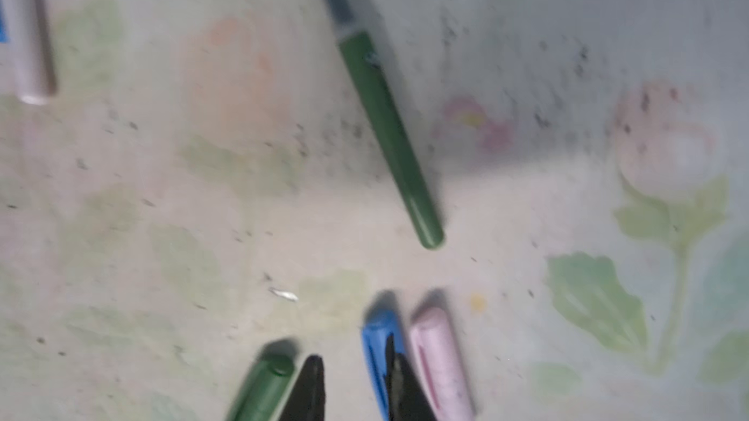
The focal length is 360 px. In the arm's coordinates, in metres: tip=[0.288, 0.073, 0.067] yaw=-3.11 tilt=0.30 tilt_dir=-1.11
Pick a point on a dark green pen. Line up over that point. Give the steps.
Dark green pen: at (378, 96)
Where the gripper would land: (364, 265)
Gap right in the picture ≈ 0.005 m
Gap up in the picture ≈ 0.065 m
Picture right, in the arm's axes = (cos(yaw), sin(yaw)) = (cos(-3.11), sin(-3.11)) = (-1.000, -0.032)
Picture up, in the arm's axes = (-sin(yaw), cos(yaw)) = (0.032, -1.000)
Move = gap right × picture right + gap up × picture up = 0.005 × (-1.000, -0.032) + 0.065 × (0.032, -1.000) = (-0.003, -0.065) m
Goal = tip + move = (0.288, 0.073) + (-0.003, -0.065) = (0.285, 0.008) m
Length of the move = √((-0.003)² + (-0.065)²) = 0.065 m
Already lined up (within 0.02 m)? 0.065 ≥ 0.02, so no
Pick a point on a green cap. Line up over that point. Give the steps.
Green cap: at (256, 409)
Where the gripper would land: (364, 265)
Gap right in the picture ≈ -0.046 m
Gap up in the picture ≈ -0.061 m
Picture right, in the arm's axes = (cos(yaw), sin(yaw)) = (cos(-3.11), sin(-3.11)) = (-1.000, -0.032)
Picture up, in the arm's axes = (-sin(yaw), cos(yaw)) = (0.032, -1.000)
Move = gap right × picture right + gap up × picture up = -0.046 × (-1.000, -0.032) + (-0.061) × (0.032, -1.000) = (0.044, 0.062) m
Goal = tip + move = (0.288, 0.073) + (0.044, 0.062) = (0.332, 0.135) m
Length of the move = √(0.044² + 0.062²) = 0.076 m
Already lined up (within 0.02 m)? 0.076 ≥ 0.02, so no
